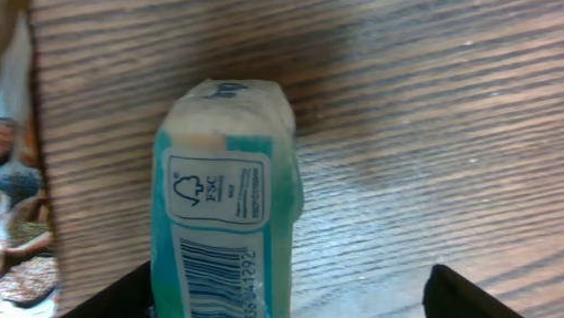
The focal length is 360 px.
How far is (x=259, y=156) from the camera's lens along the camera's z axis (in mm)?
70

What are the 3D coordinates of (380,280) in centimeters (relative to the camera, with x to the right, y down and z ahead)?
(3.7, 4.5, 13.2)

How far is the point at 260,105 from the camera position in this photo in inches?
3.00

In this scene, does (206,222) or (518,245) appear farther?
(518,245)

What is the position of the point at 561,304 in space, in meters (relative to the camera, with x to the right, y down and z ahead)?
(0.110, 0.057, 0.136)

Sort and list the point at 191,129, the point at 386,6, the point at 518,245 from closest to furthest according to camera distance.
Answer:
the point at 191,129
the point at 386,6
the point at 518,245

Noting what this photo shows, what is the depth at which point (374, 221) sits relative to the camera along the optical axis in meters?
0.122

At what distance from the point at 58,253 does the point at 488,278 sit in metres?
0.155

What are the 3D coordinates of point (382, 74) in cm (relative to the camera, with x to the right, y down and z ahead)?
(2.9, -2.5, 10.4)

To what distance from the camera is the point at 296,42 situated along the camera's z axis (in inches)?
3.97

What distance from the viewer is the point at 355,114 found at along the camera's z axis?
0.108m

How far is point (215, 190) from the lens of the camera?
0.070 metres

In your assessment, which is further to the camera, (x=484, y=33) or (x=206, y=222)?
(x=484, y=33)

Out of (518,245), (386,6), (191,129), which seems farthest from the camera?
(518,245)

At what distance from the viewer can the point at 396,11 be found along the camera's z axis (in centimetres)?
9.7

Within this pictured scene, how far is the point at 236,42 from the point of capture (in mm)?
101

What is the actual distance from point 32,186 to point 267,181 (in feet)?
0.262

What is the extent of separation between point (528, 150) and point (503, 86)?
24 millimetres

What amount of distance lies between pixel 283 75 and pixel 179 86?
1.20 inches

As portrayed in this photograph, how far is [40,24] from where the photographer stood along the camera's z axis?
0.100 meters

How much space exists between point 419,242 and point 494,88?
0.057 meters

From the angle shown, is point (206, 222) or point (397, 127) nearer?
point (206, 222)

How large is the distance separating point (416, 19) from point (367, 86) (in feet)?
0.074
